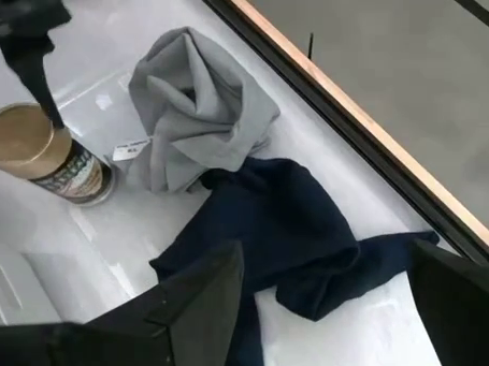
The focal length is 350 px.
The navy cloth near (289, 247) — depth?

0.302 metres

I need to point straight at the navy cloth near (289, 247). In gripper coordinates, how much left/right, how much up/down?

0.016 metres left, then 0.093 metres down

